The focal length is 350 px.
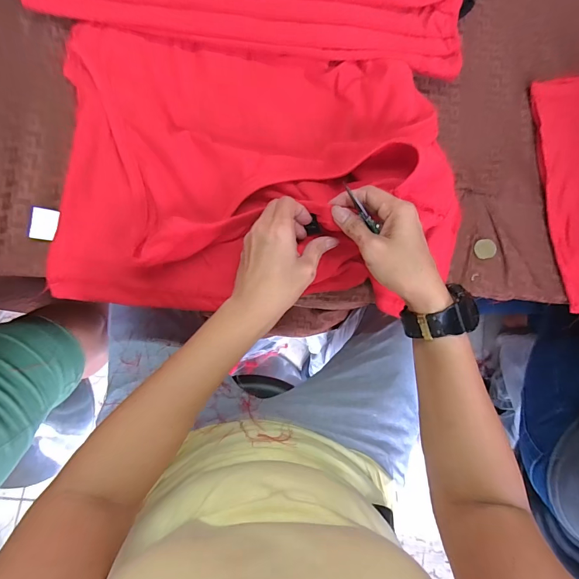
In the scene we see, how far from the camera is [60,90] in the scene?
403mm

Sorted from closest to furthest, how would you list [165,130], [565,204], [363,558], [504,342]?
[363,558] < [165,130] < [565,204] < [504,342]

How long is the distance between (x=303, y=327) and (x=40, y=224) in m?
0.55

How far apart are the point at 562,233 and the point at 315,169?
359mm

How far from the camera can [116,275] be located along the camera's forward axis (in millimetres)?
390

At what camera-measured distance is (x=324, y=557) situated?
247 millimetres

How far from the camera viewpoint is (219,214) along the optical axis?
1.290 feet

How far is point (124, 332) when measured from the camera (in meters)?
0.53

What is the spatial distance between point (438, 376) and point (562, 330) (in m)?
0.45

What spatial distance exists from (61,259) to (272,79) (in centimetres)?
33.6

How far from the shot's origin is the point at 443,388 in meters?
0.33

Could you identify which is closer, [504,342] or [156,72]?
[156,72]

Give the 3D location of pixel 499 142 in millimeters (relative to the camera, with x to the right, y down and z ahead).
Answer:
(295, -206, 493)

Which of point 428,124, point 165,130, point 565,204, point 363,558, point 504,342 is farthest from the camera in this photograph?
point 504,342

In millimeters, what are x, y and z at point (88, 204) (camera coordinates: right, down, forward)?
(-217, -91, 379)

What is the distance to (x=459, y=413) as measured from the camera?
0.32 m

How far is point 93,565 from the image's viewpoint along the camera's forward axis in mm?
246

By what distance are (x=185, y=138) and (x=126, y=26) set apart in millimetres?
161

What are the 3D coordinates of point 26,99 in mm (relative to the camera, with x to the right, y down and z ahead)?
(-299, -217, 400)

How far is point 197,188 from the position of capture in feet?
1.29

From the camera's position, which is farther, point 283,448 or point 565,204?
point 565,204

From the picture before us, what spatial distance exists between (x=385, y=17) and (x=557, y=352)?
0.61 metres

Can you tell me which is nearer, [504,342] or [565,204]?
[565,204]
